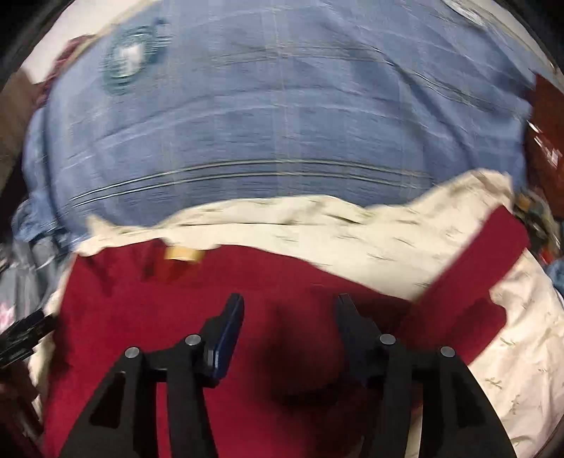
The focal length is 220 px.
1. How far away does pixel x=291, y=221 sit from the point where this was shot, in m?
0.283 meters
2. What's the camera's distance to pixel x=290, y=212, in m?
0.280 meters
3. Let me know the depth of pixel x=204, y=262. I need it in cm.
24.0 centimeters
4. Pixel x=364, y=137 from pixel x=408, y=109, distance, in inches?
2.9 inches
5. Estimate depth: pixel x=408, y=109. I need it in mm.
200 millimeters
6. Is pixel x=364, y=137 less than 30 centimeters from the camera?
Yes
